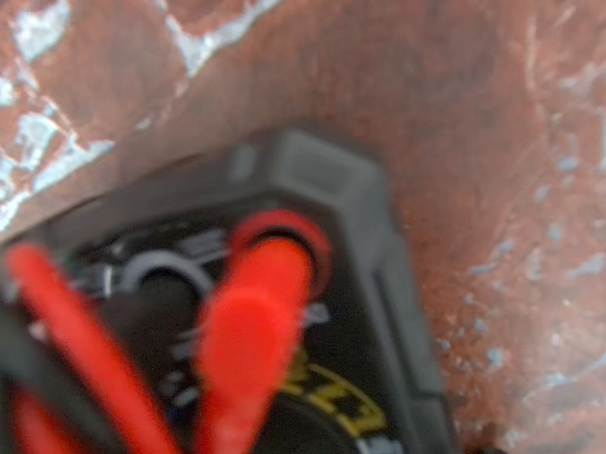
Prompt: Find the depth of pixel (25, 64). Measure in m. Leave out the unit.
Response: 0.074

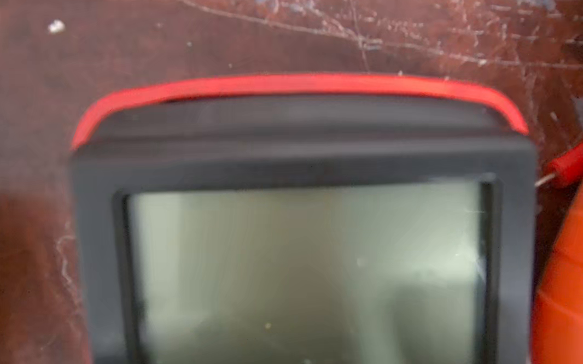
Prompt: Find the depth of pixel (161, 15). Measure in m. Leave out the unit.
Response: 0.095

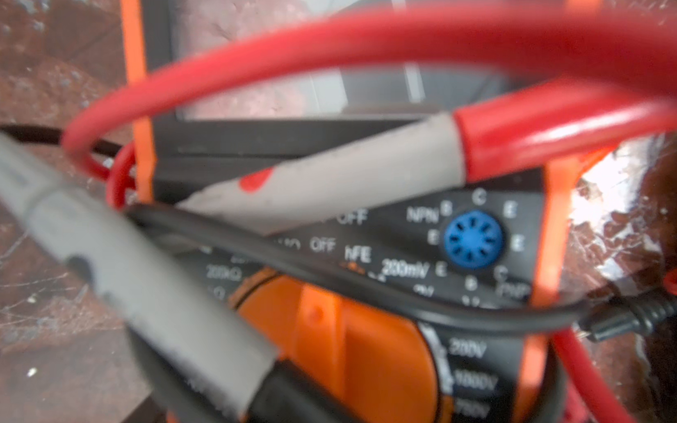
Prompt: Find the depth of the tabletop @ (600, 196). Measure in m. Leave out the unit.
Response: 0.094

